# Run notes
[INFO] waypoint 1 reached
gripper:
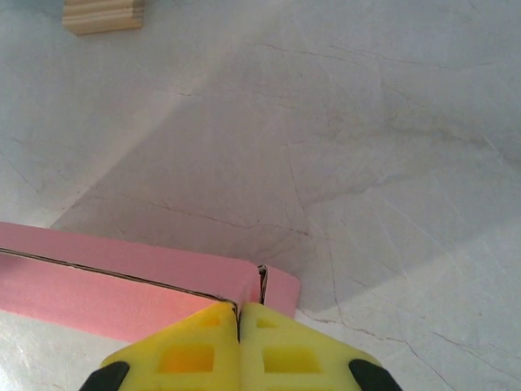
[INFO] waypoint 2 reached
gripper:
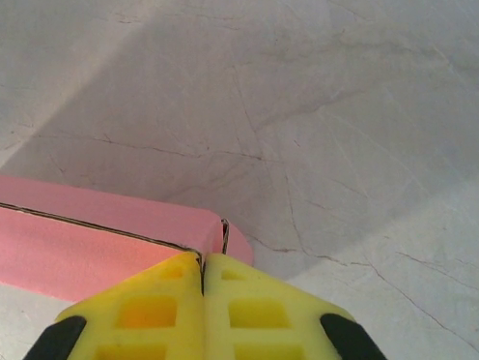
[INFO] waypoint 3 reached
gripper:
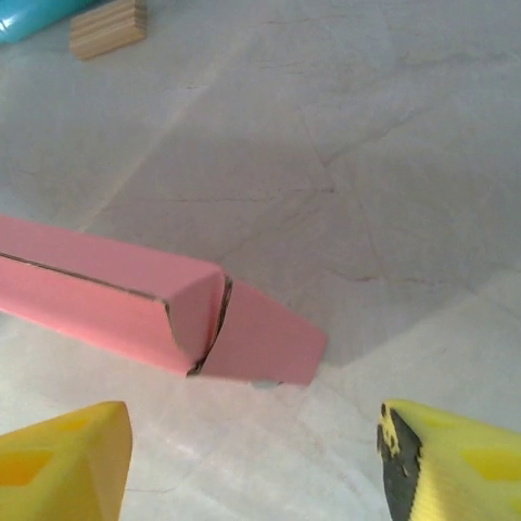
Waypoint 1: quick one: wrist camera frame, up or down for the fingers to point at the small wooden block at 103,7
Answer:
Head up to aim at the small wooden block at 103,7.
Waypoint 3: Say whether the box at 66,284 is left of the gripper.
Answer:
yes
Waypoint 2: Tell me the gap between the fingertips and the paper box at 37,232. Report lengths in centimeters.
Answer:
About 5.0 centimetres from the paper box at 37,232.
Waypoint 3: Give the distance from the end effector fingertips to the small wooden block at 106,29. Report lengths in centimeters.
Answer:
Close to 31.9 centimetres.
